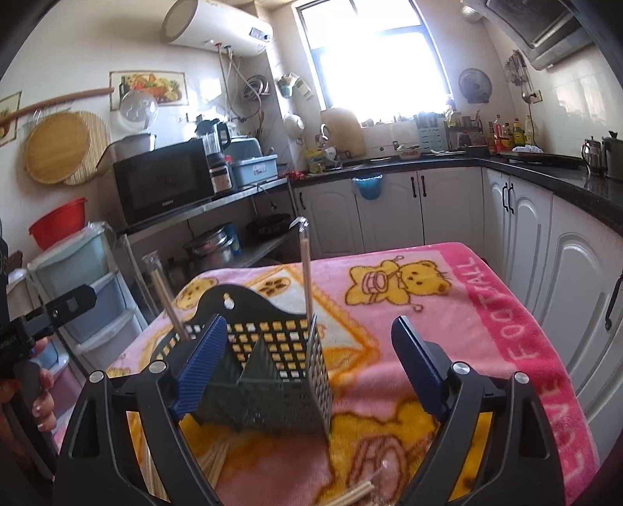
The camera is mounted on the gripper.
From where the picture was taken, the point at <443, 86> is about 135 cm away.
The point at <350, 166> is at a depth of 179 cm.
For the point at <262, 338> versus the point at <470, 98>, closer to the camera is the point at <262, 338>.
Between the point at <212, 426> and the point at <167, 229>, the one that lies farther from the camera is the point at <167, 229>.
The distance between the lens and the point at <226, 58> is 125 cm.
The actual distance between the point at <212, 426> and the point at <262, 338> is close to 15 cm.
